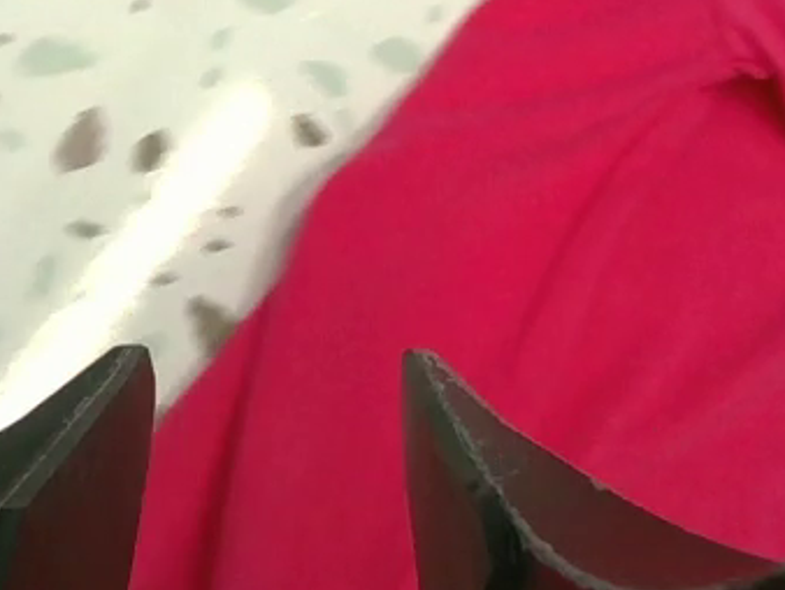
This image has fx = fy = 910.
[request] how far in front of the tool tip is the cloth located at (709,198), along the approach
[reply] 14.9 cm.
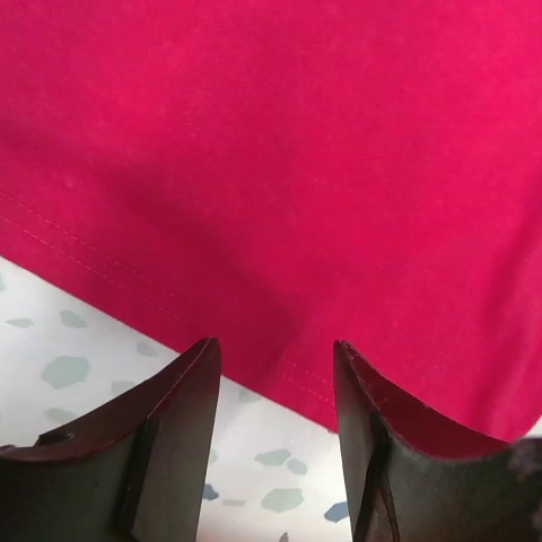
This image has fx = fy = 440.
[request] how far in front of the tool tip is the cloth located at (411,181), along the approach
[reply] 5.7 cm.
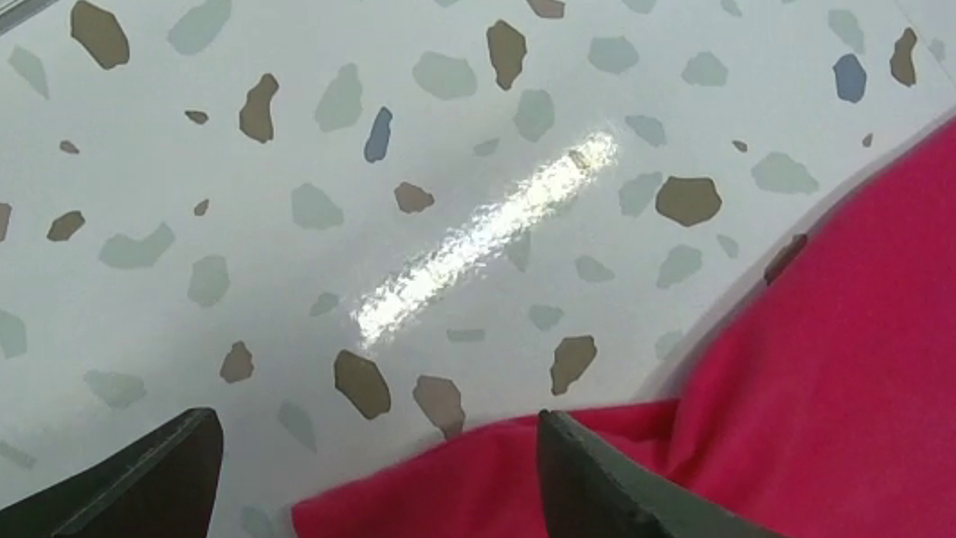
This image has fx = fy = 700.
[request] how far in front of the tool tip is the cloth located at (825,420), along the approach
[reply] 3.2 cm.
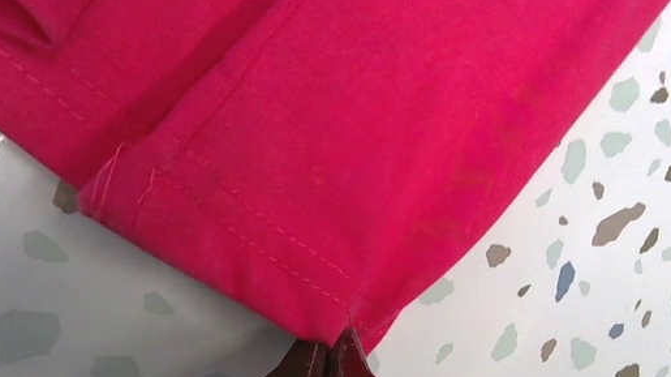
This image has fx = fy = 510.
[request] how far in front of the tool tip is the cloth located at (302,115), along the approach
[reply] 3.3 cm.
